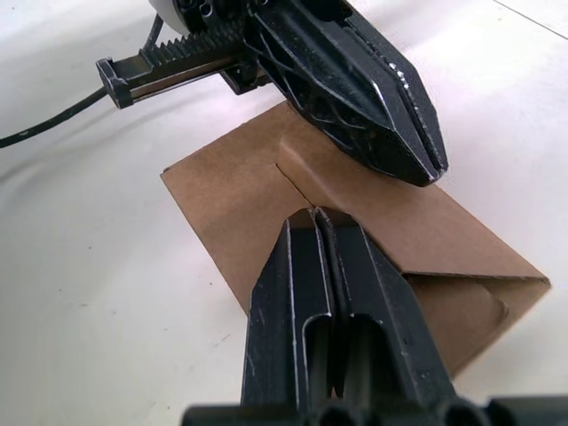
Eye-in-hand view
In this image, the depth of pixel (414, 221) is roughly 3.9 in.
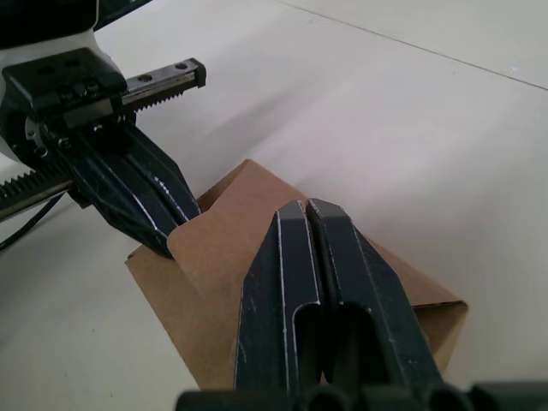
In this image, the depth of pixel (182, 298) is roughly 4.5 in.
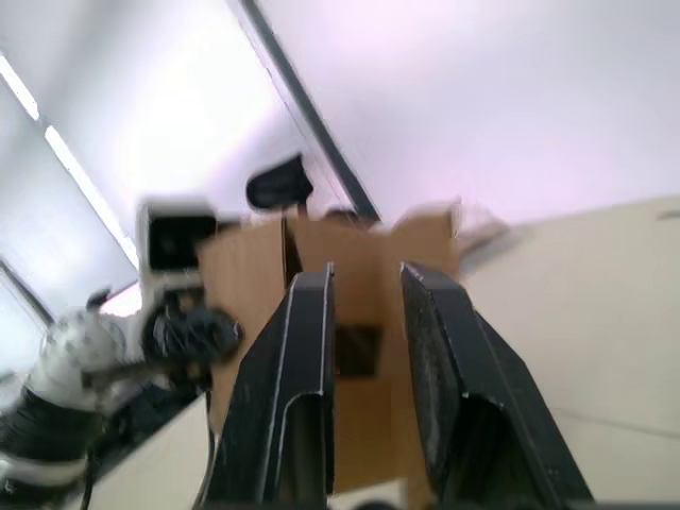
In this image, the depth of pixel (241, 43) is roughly 44.8 in.
